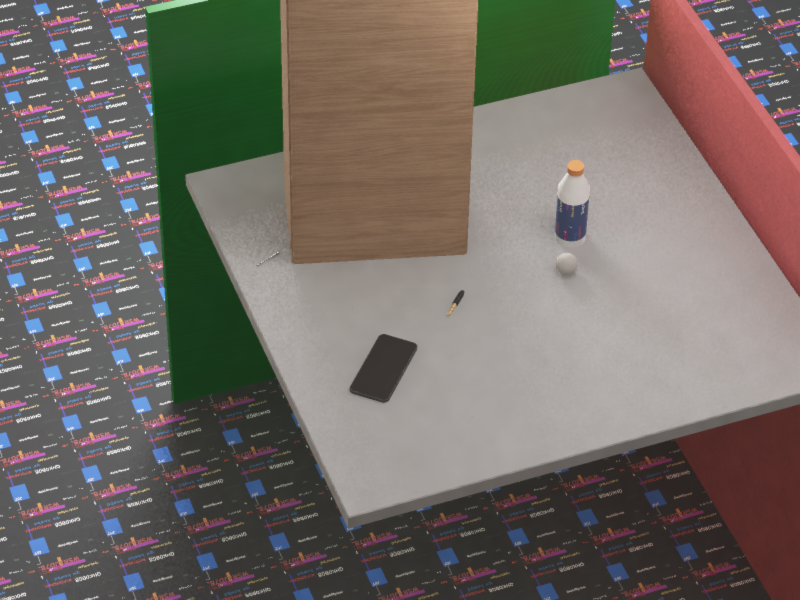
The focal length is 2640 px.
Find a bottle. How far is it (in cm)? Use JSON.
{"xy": [572, 206], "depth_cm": 472.3}
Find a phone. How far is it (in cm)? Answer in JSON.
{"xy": [383, 368], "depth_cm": 455.7}
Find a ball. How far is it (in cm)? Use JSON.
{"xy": [566, 263], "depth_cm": 471.3}
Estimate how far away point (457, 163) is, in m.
4.619
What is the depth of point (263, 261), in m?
4.751
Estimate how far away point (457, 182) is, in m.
4.650
